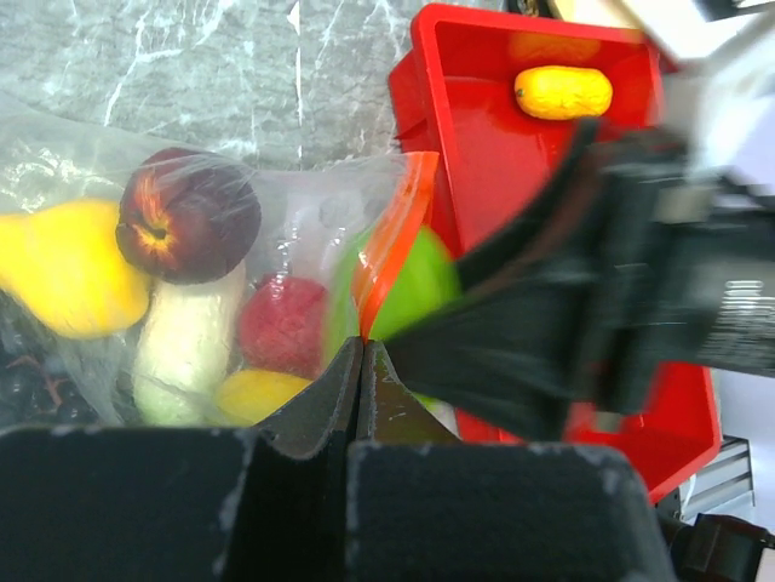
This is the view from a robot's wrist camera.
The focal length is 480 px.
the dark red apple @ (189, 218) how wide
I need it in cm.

Probably around 7.6 centimeters.

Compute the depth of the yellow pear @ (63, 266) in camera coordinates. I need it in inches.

I'd say 9.5 inches.

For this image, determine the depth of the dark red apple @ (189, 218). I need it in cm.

Somewhere near 26.3 centimeters.

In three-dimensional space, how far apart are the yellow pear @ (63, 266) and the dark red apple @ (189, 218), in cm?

About 6.6 centimeters apart.

